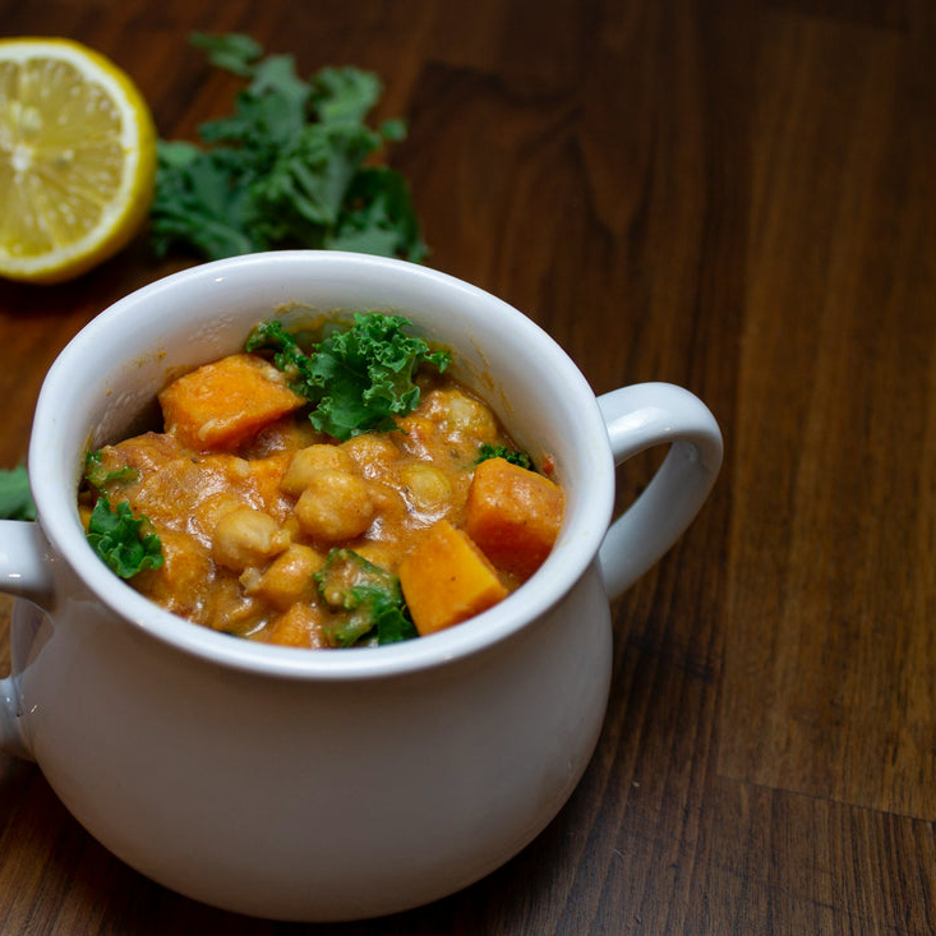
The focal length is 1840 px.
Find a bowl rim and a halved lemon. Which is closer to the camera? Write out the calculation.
Bowl rim: pixel (310, 659), depth ≈ 30.9 cm
Halved lemon: pixel (32, 158), depth ≈ 50.3 cm
Comparison: 30.9 < 50.3
Closer to the camera: bowl rim
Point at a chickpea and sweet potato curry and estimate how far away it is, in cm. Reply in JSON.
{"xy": [321, 493], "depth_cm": 34.4}
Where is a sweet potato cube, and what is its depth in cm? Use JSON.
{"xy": [226, 402], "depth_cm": 36.9}
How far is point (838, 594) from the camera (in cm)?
43.8
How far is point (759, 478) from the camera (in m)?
0.465
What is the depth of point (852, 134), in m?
0.579
